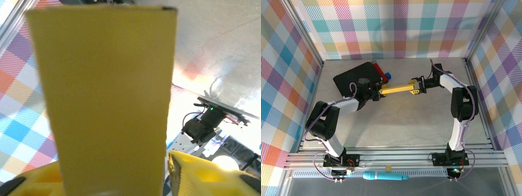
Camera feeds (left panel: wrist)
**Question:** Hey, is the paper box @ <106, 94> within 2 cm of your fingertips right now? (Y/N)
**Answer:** N.

